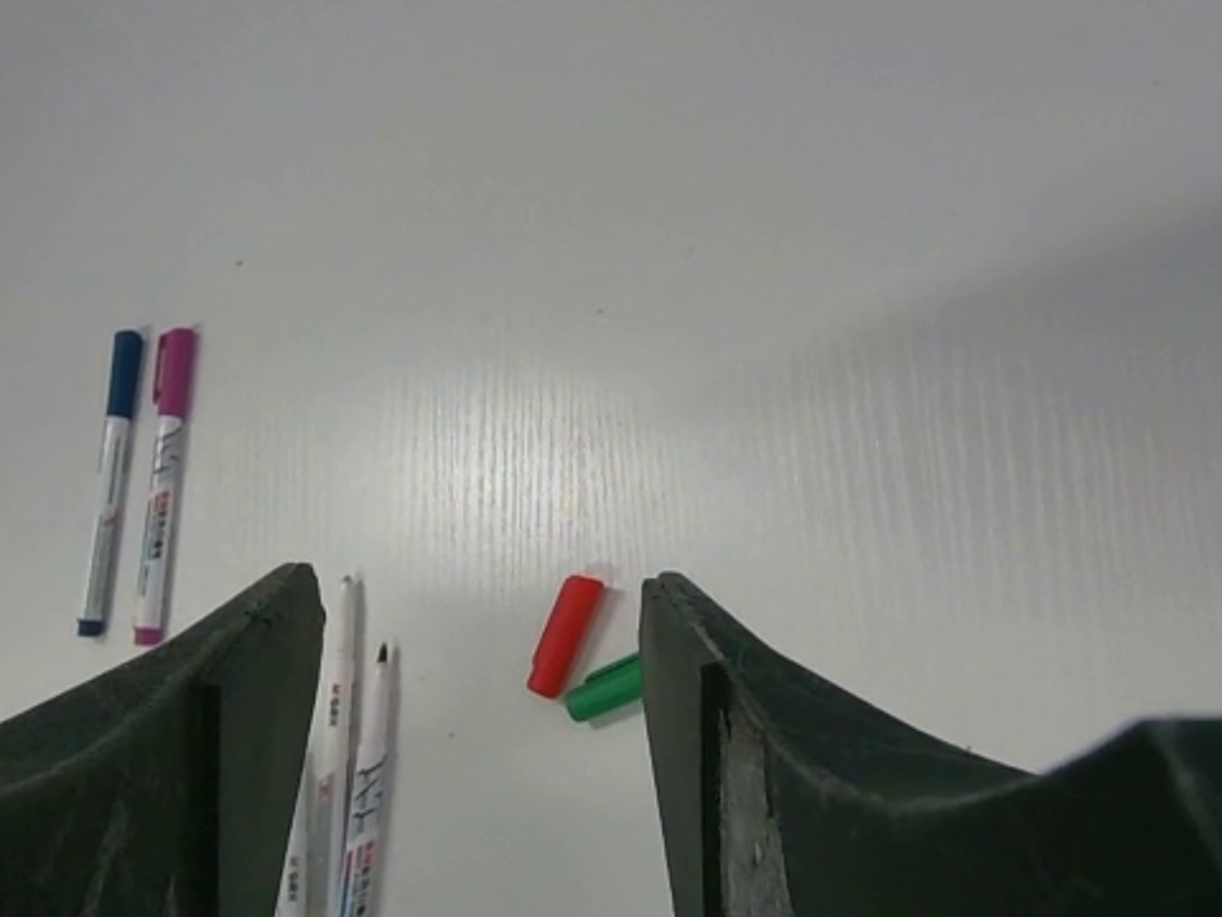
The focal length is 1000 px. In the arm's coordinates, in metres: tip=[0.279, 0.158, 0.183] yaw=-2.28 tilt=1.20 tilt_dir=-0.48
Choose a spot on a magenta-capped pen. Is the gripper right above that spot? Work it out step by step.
Magenta-capped pen: pixel (174, 362)
Going straight down, the gripper lands at: (807, 658)
Gap right in the image ≈ -0.268 m
Gap up in the image ≈ 0.137 m
Image right, in the arm's axes = (cos(yaw), sin(yaw)) = (cos(-2.28), sin(-2.28)) = (-0.651, -0.759)
Image up, in the arm's axes = (-sin(yaw), cos(yaw)) = (0.759, -0.651)
Move = gap right × image right + gap up × image up = -0.268 × (-0.651, -0.759) + 0.137 × (0.759, -0.651) = (0.278, 0.114) m
Goal = tip + move = (0.279, 0.158) + (0.278, 0.114) = (0.557, 0.272) m
Length of the move = √(0.278² + 0.114²) = 0.300 m
Lined up (within 0.02 m)? 0.300 ≥ 0.02, so no
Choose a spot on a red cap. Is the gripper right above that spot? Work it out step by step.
Red cap: pixel (581, 592)
Going straight down, the gripper lands at: (807, 658)
Gap right in the image ≈ -0.068 m
Gap up in the image ≈ 0.023 m
Image right, in the arm's axes = (cos(yaw), sin(yaw)) = (cos(-2.28), sin(-2.28)) = (-0.651, -0.759)
Image up, in the arm's axes = (-sin(yaw), cos(yaw)) = (0.759, -0.651)
Move = gap right × image right + gap up × image up = -0.068 × (-0.651, -0.759) + 0.023 × (0.759, -0.651) = (0.062, 0.037) m
Goal = tip + move = (0.279, 0.158) + (0.062, 0.037) = (0.341, 0.195) m
Length of the move = √(0.062² + 0.037²) = 0.072 m
Lined up (within 0.02 m)? 0.072 ≥ 0.02, so no
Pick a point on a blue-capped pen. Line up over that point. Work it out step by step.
Blue-capped pen: pixel (128, 342)
Going straight down, the gripper lands at: (807, 658)
Gap right in the image ≈ -0.299 m
Gap up in the image ≈ 0.152 m
Image right, in the arm's axes = (cos(yaw), sin(yaw)) = (cos(-2.28), sin(-2.28)) = (-0.651, -0.759)
Image up, in the arm's axes = (-sin(yaw), cos(yaw)) = (0.759, -0.651)
Move = gap right × image right + gap up × image up = -0.299 × (-0.651, -0.759) + 0.152 × (0.759, -0.651) = (0.310, 0.128) m
Goal = tip + move = (0.279, 0.158) + (0.310, 0.128) = (0.589, 0.286) m
Length of the move = √(0.310² + 0.128²) = 0.335 m
Lined up to begin with (within 0.02 m)? 0.335 ≥ 0.02, so no
